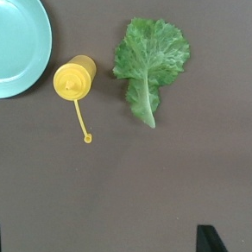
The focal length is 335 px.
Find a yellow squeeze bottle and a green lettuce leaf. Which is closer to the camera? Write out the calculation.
Yellow squeeze bottle: pixel (75, 78), depth ~ 41.1 cm
Green lettuce leaf: pixel (149, 63), depth ~ 53.5 cm
Depths: 41.1 < 53.5
Answer: yellow squeeze bottle
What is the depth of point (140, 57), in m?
0.54
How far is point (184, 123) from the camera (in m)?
0.58
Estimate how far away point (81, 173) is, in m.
0.61
